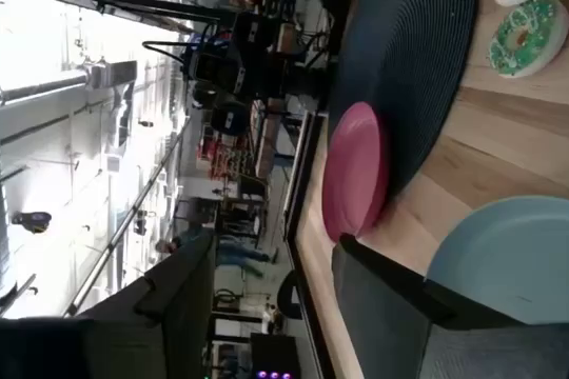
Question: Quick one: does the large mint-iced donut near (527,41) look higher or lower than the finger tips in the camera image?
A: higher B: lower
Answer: A

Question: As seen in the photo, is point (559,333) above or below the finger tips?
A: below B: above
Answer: A

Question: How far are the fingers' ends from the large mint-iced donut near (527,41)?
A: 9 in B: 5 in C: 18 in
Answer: A

